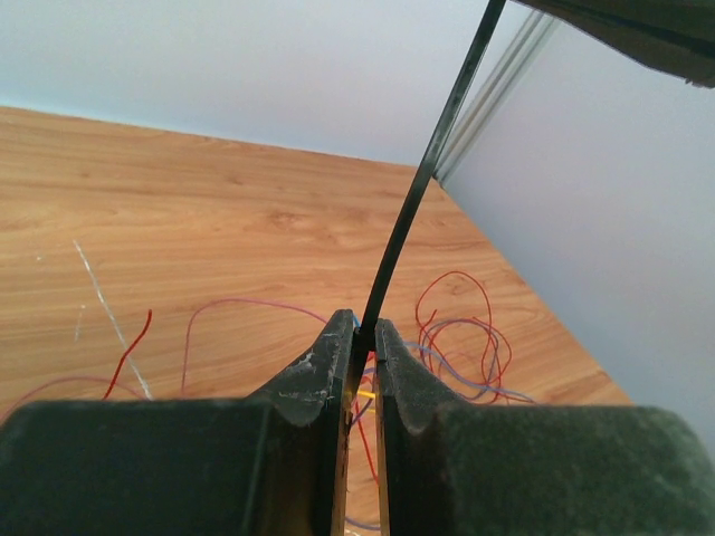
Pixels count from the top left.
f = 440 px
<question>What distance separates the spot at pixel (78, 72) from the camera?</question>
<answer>17.4 in.</answer>
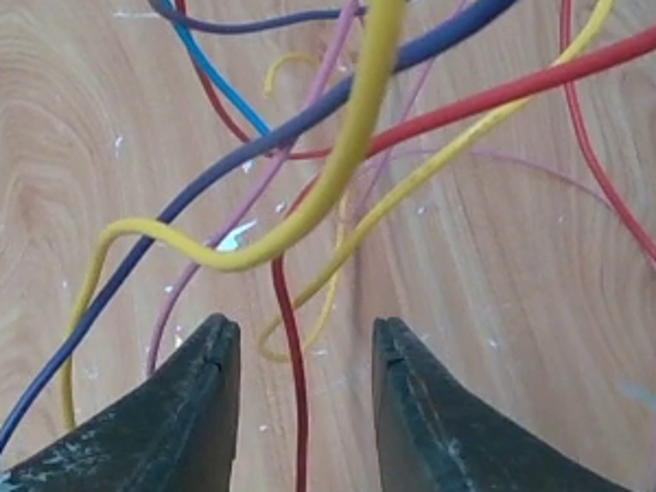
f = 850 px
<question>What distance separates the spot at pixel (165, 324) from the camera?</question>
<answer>9.0 in.</answer>
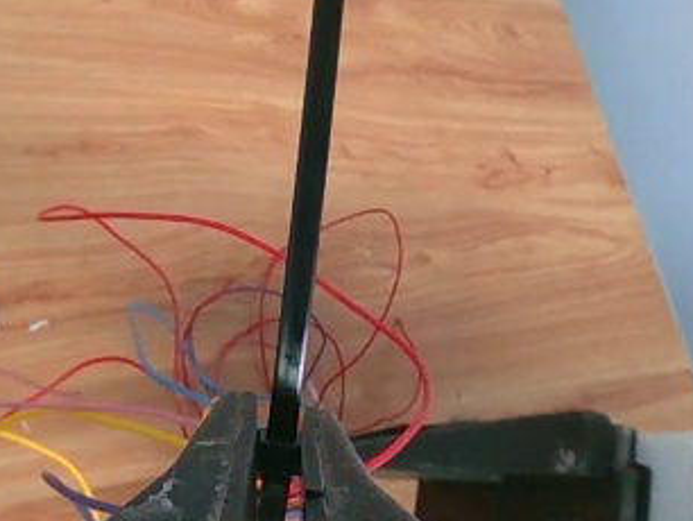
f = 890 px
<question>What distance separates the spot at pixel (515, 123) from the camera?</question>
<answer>27.0 in.</answer>
